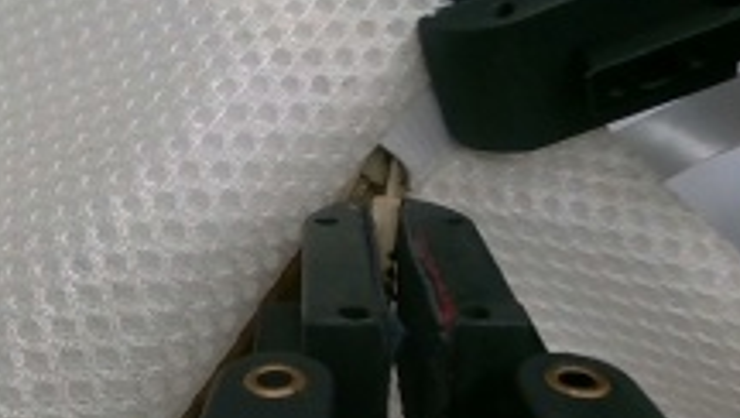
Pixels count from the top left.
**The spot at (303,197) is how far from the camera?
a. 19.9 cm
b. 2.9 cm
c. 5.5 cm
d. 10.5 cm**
d

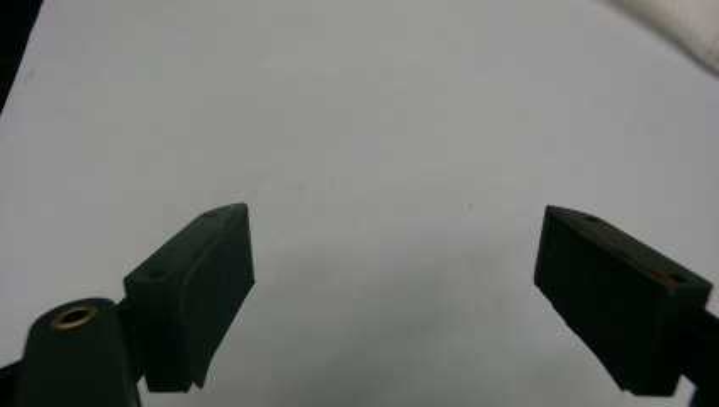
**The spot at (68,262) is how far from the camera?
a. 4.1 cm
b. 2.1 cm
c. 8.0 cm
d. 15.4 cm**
d

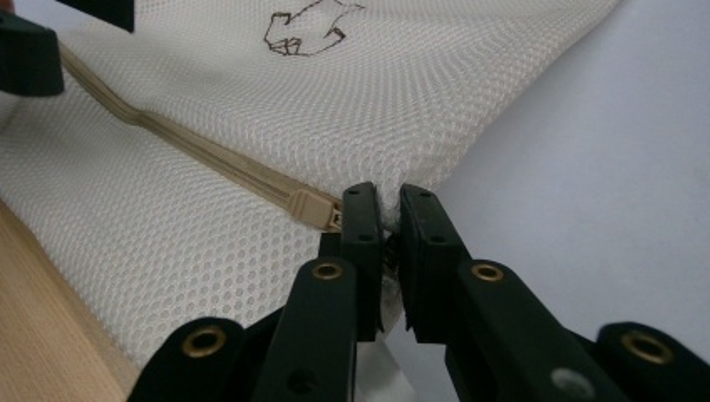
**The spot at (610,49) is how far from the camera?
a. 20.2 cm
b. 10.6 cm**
a

